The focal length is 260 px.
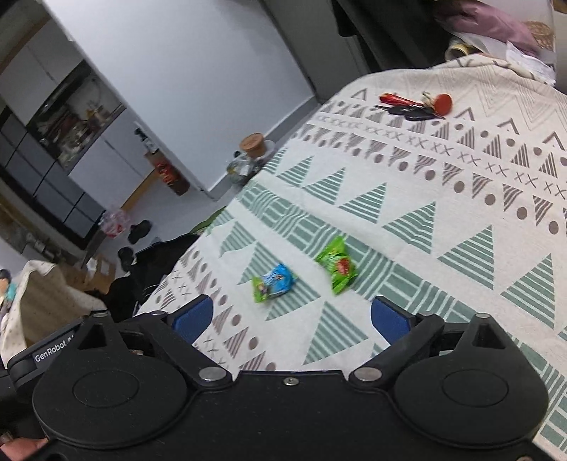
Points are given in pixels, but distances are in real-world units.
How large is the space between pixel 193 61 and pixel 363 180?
1196mm

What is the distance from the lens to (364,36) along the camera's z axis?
1.736 feet

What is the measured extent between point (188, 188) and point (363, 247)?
5.512ft

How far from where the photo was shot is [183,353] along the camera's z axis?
0.06 metres

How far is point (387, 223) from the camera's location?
0.32 meters

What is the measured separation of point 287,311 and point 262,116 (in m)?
1.36

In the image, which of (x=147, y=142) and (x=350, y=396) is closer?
(x=350, y=396)

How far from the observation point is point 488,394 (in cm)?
3.9

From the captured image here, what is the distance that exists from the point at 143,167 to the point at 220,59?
1.49 meters

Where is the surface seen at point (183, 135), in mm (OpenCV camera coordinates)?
(-556, -501, 1216)

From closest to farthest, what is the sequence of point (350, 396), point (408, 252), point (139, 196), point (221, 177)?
point (350, 396), point (408, 252), point (221, 177), point (139, 196)

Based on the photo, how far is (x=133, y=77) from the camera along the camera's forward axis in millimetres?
920

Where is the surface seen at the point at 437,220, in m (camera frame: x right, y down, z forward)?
(0.174, -0.015, 0.281)

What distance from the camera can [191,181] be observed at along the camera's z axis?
1520 mm

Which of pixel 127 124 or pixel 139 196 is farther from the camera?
pixel 139 196

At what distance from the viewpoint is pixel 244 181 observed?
1344 millimetres

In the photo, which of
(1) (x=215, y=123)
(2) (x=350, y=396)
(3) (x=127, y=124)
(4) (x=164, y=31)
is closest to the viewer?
(2) (x=350, y=396)

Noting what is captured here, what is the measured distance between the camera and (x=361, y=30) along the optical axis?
1.706 ft

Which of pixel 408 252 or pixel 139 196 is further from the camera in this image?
pixel 139 196

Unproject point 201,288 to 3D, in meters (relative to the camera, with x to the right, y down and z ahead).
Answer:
(-0.153, 0.094, 0.424)

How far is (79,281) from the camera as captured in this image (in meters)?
1.39

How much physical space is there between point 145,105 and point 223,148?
49.9cm

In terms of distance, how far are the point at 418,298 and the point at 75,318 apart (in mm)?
1230
